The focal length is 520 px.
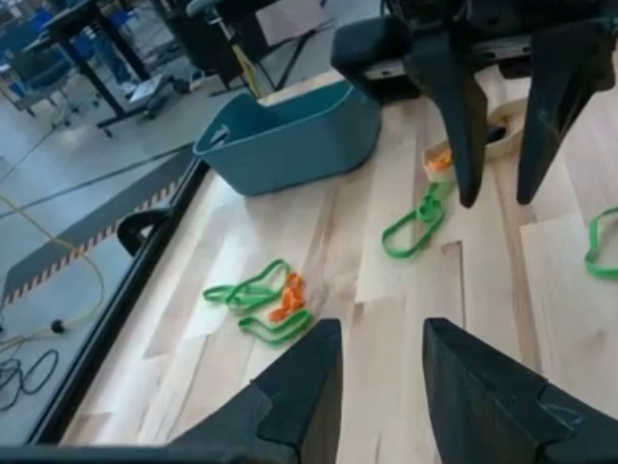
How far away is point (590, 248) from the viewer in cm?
33.1

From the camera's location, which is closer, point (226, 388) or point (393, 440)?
point (393, 440)

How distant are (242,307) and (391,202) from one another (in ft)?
0.551

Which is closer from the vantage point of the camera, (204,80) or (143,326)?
(143,326)

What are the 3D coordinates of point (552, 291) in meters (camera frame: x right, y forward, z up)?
(0.158, 0.323, -0.039)

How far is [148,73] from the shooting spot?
197.56 inches

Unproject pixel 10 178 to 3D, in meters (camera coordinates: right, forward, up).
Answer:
(-2.914, 5.189, 0.516)

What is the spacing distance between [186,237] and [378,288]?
0.303 m

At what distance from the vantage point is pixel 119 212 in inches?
129.04

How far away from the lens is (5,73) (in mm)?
5431

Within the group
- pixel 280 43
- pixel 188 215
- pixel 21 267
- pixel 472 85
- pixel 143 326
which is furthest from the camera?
pixel 280 43

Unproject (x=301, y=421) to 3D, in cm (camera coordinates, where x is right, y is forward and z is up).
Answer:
(-0.1, 6.3, -2.4)

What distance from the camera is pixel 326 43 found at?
3652 mm

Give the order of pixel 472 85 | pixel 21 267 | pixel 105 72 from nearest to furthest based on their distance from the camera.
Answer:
pixel 472 85 < pixel 21 267 < pixel 105 72

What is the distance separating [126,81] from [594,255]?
17.048ft

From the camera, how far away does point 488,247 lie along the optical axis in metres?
0.378

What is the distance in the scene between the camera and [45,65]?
203.51 inches

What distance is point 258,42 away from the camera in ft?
13.076

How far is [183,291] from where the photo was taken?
53.9 centimetres

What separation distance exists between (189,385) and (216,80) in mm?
4359

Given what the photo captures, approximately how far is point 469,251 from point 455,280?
0.029 metres

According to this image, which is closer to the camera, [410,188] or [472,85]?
[472,85]

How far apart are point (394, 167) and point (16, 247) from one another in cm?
383.3
